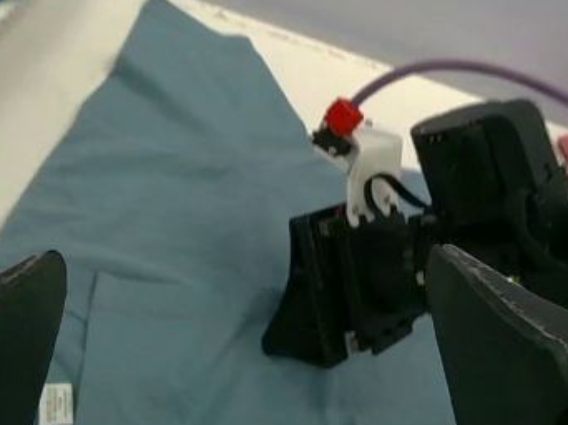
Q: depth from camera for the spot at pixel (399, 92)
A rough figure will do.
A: Estimated at 0.76 meters.
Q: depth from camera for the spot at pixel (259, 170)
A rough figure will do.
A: Estimated at 0.59 meters.
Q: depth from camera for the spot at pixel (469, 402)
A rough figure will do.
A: Estimated at 0.12 meters.
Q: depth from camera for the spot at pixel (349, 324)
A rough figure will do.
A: Estimated at 0.43 meters.
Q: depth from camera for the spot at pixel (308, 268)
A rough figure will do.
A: Estimated at 0.43 meters.
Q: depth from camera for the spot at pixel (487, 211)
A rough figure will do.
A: Estimated at 0.35 meters.
